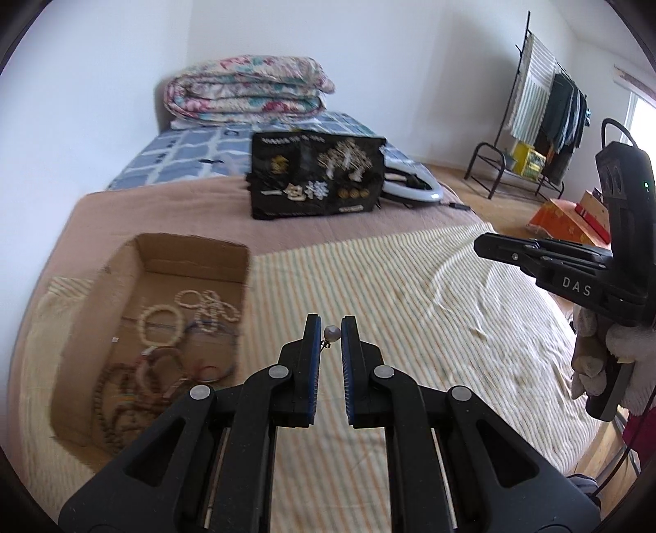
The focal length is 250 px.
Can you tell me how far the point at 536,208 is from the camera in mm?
1826

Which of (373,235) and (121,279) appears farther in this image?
(373,235)

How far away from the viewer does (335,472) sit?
0.161 metres

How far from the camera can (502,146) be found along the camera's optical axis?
1678mm

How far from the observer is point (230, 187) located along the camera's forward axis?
1.563 ft

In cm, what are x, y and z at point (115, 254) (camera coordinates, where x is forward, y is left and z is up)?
(21.4, 24.5, 0.5)

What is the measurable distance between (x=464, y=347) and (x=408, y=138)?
184.0cm

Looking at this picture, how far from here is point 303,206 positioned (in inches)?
16.60

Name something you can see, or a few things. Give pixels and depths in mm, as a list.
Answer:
- striped blanket (410, 295): 331 mm
- cardboard box (193, 263): 278 mm
- pearl earring (331, 333): 119 mm

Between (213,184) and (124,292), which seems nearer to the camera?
(124,292)

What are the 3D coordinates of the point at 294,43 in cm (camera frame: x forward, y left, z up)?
(107.4, 20.2, 126.6)

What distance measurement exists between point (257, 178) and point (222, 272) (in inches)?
6.39

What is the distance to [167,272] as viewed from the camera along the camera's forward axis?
0.919 ft

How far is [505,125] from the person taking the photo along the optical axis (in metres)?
1.379

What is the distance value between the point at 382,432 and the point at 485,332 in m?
0.209

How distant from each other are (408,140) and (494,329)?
1.798 m

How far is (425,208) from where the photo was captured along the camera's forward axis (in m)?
0.542

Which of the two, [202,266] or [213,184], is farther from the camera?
[213,184]
